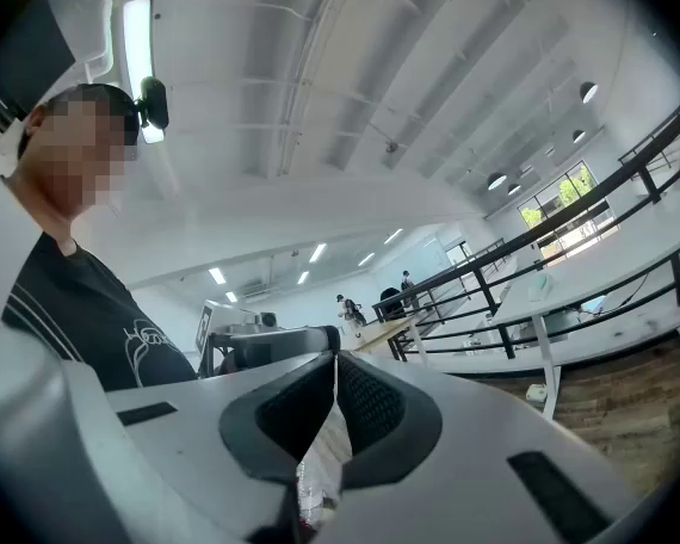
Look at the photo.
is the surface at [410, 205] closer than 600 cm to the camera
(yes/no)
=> yes
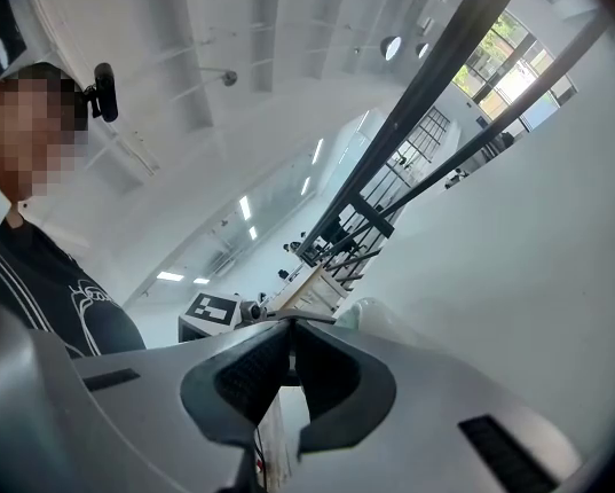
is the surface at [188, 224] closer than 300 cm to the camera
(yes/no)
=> yes
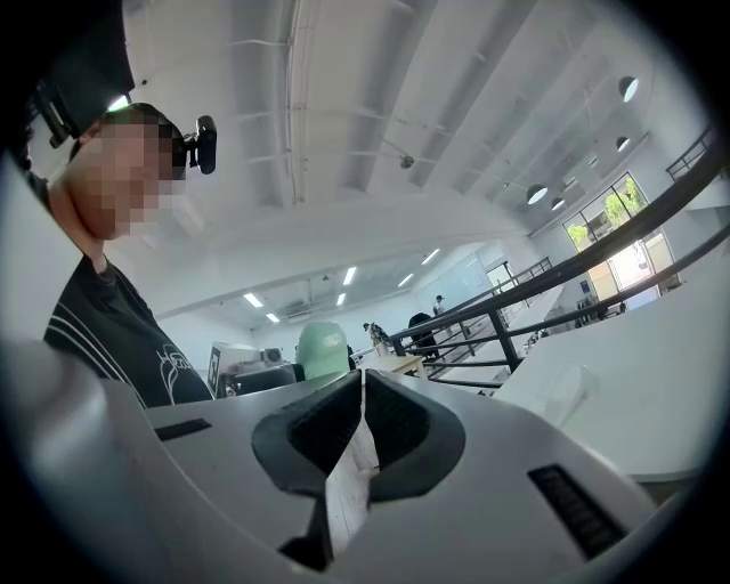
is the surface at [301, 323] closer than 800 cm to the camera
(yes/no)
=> yes
